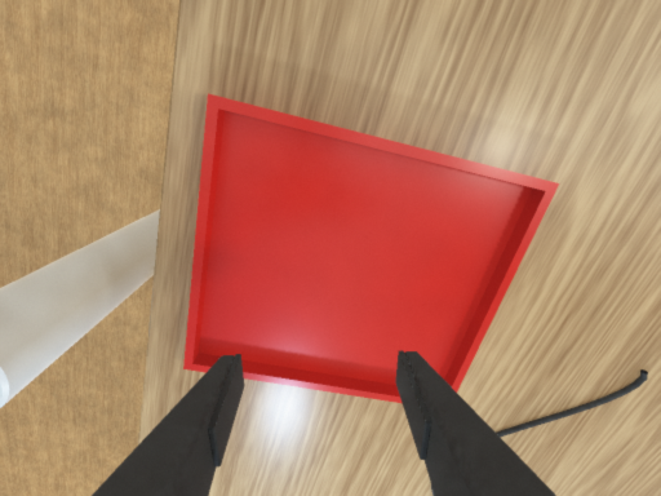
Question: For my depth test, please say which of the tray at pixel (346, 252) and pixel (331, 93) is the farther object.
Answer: tray at pixel (346, 252)

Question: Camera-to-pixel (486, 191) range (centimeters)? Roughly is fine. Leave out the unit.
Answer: 23

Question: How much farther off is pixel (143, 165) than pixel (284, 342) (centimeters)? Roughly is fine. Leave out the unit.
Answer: 74

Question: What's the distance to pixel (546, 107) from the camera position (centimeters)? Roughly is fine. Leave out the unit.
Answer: 21

